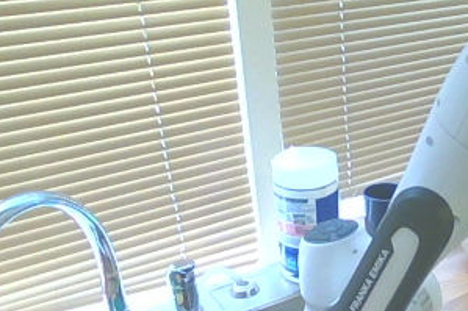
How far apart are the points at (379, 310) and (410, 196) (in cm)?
12.0
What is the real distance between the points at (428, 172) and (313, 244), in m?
0.212
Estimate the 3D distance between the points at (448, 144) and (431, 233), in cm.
7.9
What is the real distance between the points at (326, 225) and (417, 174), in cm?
21.7
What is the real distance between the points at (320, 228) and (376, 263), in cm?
17.7
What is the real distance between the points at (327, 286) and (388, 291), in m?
0.157
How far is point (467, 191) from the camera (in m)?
0.538
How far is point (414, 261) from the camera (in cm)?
55.5
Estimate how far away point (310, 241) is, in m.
0.721
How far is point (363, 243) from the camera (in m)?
0.717
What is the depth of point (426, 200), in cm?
53.9
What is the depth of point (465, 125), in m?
0.522
